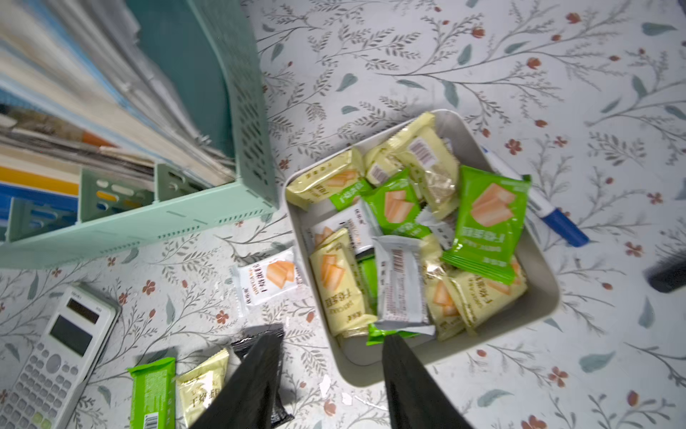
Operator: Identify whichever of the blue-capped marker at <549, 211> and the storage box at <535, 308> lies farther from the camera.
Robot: the blue-capped marker
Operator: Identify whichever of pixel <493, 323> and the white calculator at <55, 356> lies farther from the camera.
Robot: the white calculator at <55, 356>
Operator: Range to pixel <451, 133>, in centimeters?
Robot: 25 cm
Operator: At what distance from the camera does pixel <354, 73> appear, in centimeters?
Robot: 32 cm
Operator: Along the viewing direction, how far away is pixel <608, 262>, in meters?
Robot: 0.23 m
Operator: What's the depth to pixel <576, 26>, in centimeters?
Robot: 29 cm
